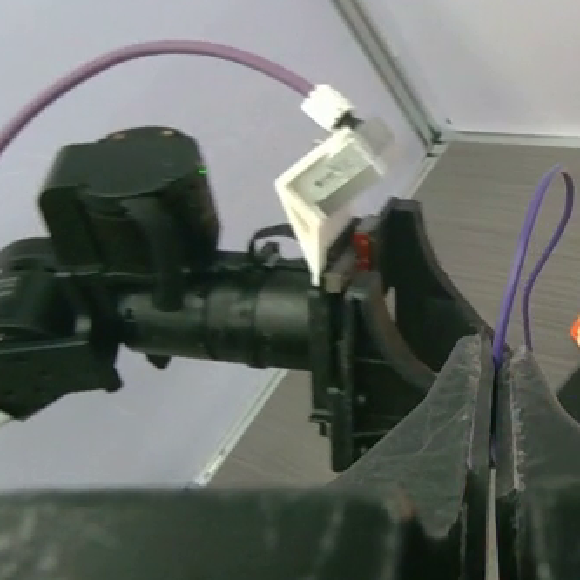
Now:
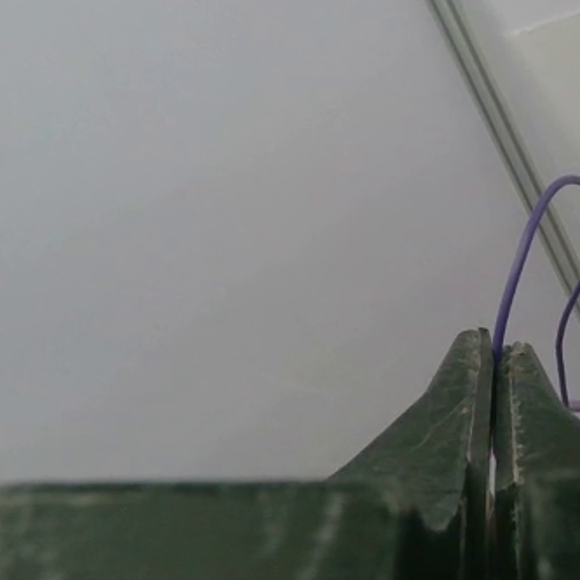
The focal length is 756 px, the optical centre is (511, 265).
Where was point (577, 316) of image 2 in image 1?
[370, 64]
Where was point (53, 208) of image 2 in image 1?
out of view
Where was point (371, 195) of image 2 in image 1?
out of view
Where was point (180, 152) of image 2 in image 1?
out of view
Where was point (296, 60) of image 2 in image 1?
out of view
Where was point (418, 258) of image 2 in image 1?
[178, 7]
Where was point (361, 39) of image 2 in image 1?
out of view
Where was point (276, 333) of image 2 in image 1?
[24, 105]
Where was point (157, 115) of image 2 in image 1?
out of view
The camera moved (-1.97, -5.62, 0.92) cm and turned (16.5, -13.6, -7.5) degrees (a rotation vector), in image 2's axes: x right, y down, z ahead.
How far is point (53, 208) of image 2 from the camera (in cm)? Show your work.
In image 1: out of view, so can't triangulate
Estimated depth: about 74.3 cm
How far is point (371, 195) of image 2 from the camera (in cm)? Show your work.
In image 1: out of view, so can't triangulate
Estimated depth: about 95.8 cm
